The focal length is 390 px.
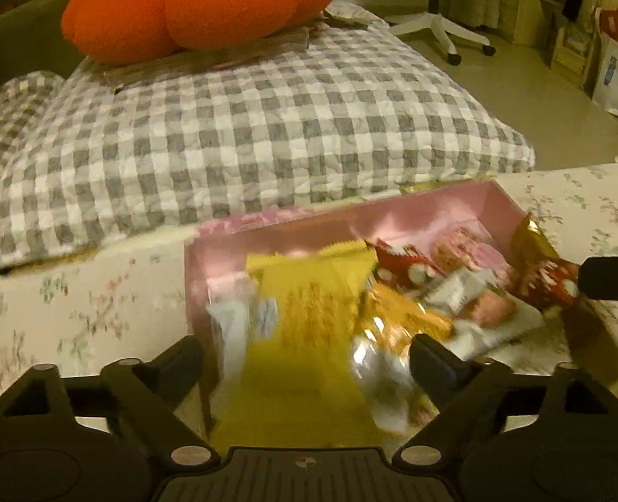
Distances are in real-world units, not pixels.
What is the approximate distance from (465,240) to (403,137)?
0.127 meters

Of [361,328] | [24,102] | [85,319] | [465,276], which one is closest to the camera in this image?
[361,328]

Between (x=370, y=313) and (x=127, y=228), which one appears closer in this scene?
(x=370, y=313)

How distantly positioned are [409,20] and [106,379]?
1911mm

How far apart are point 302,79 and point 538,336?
320 mm

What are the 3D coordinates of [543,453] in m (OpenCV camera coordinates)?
(0.041, 0.036, 0.053)

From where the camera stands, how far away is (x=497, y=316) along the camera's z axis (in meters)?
0.200

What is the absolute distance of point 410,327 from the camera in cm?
20.2

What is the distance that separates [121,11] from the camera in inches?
12.58

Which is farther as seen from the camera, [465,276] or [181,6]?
[181,6]

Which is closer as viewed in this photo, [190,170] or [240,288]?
[240,288]

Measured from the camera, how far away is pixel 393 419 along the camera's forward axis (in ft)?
0.631

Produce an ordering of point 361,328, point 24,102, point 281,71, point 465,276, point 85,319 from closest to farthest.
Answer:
1. point 361,328
2. point 465,276
3. point 85,319
4. point 281,71
5. point 24,102

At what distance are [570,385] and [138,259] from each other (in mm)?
315

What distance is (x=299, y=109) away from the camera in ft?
1.140

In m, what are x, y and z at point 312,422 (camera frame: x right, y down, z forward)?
(0.001, 0.067, 0.144)

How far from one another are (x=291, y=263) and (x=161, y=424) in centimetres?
13.8

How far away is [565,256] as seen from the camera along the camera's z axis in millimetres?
303

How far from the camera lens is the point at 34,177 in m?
0.299

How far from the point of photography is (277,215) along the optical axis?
35.2 cm

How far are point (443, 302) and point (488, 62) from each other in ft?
5.792

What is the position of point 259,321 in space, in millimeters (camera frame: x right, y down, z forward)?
(-22, 32, 173)

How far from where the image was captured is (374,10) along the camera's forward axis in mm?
1907
